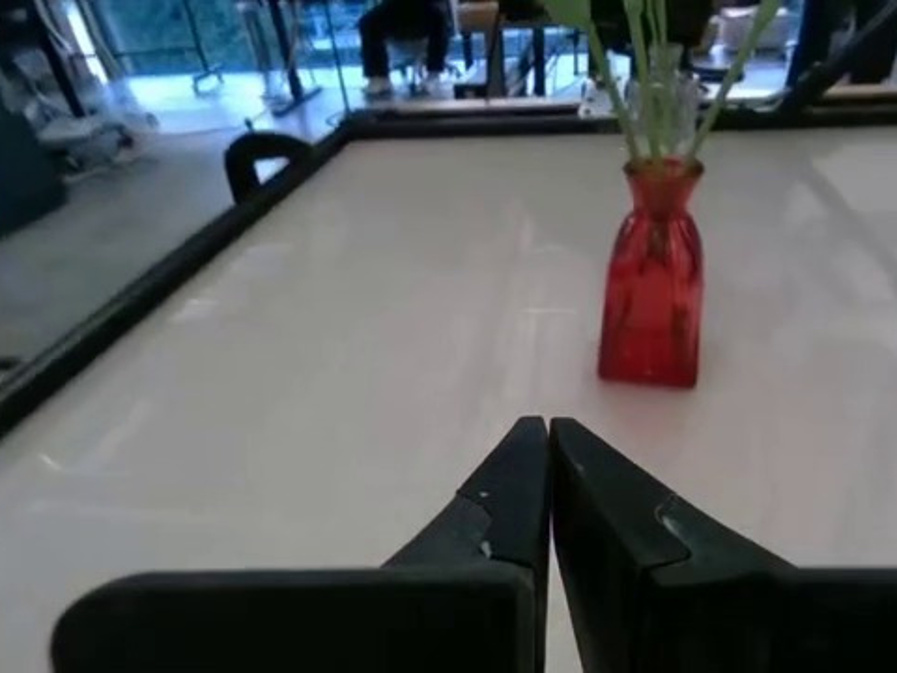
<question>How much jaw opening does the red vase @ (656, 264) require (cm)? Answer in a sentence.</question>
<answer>Measured across, the red vase @ (656, 264) comes to 4.4 centimetres.</answer>
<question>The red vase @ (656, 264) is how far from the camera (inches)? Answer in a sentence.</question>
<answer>Looking through the camera, the red vase @ (656, 264) is about 11.5 inches away.</answer>
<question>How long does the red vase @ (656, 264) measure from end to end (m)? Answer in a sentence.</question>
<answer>The span of the red vase @ (656, 264) along its longest direction is 0.109 metres.</answer>
